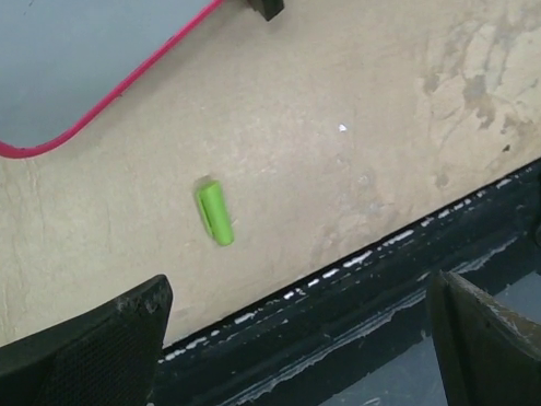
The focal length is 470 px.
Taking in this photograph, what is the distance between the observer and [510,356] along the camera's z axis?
81 mm

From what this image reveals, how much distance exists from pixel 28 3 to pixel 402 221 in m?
0.288

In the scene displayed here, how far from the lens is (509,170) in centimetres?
39.9

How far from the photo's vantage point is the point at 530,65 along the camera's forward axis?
0.370 meters

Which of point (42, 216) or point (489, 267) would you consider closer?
point (42, 216)

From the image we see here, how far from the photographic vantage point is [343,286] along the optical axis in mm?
362

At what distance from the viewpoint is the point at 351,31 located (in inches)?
11.88

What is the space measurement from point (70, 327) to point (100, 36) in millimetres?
135

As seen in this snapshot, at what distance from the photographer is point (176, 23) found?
229 millimetres

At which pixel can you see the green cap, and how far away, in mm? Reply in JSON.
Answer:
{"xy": [214, 212], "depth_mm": 297}

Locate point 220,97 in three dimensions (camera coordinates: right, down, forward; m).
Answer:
(-0.029, -0.062, 0.285)

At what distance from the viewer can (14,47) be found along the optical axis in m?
0.173

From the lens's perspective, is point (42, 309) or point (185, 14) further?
point (42, 309)

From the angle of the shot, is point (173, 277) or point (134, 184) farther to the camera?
point (173, 277)

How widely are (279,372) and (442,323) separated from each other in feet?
0.820

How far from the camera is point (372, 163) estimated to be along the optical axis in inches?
13.42

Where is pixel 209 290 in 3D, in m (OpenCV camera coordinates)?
(-0.040, 0.059, 0.323)
